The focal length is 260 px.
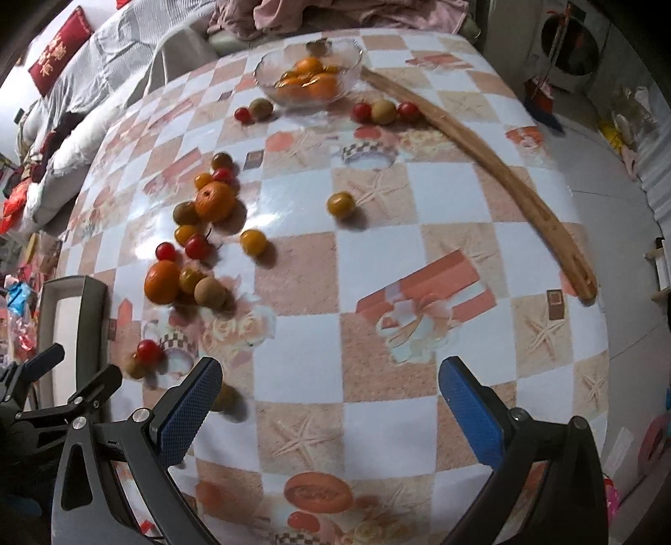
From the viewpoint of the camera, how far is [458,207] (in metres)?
0.185

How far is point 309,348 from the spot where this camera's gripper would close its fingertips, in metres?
0.051

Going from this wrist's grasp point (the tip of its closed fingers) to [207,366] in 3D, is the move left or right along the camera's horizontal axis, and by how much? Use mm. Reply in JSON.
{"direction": "left", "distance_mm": 52}

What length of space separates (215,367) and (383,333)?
11.2 centimetres

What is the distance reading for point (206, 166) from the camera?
0.788ft

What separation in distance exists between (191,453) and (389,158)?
316 millimetres

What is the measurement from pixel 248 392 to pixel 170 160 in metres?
0.294

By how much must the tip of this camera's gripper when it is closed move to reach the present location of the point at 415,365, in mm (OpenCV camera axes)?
(58, 17, 34)

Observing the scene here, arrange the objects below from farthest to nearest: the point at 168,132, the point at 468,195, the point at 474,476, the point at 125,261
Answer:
1. the point at 168,132
2. the point at 125,261
3. the point at 468,195
4. the point at 474,476

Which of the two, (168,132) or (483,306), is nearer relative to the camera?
(483,306)

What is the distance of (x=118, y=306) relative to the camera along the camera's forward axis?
0.716 feet

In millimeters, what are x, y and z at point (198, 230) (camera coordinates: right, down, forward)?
(-124, -53, 218)

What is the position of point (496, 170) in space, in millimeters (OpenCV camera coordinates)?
(147, -102, 176)

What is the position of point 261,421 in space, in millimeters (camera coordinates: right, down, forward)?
(-50, 100, 169)

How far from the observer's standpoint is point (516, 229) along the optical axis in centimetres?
17.2

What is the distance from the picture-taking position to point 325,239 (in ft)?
0.641

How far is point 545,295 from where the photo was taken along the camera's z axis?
155 mm

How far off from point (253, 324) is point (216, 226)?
100 mm

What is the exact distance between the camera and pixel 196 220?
21.5 cm

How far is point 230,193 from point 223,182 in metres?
0.026

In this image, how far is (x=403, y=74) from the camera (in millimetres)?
238

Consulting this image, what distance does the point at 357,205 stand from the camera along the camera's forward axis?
7.82 inches

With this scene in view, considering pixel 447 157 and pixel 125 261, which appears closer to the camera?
pixel 447 157

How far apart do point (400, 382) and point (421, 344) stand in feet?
0.097

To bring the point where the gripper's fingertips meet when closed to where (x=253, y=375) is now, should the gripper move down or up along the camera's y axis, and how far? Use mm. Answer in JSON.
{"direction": "down", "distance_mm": 30}

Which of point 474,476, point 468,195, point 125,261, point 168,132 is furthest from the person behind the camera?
point 168,132

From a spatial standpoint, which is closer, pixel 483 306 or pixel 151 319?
pixel 483 306
